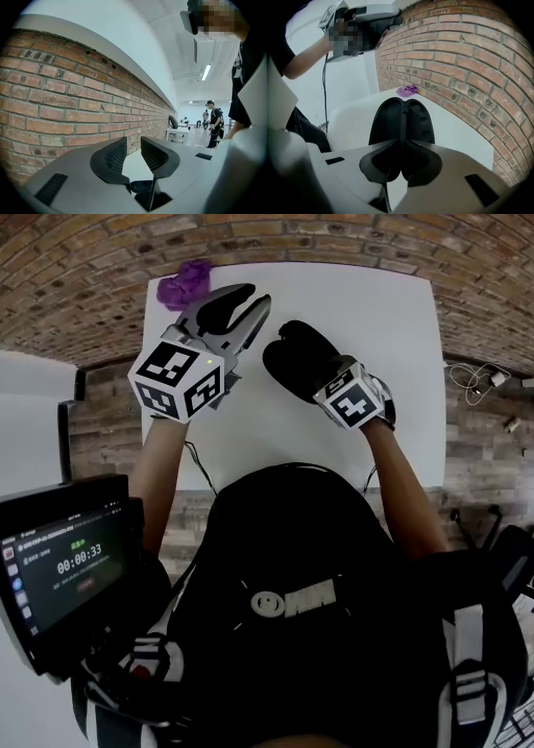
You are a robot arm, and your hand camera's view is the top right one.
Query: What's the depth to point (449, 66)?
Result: 22.8 cm
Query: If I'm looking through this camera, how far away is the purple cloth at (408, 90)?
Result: 43.1 cm
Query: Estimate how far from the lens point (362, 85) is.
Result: 116.9 cm
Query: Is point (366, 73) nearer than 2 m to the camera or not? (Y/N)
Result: Y
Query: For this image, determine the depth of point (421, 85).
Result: 41.0 cm
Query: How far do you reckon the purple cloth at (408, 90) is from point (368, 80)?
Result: 105.5 cm
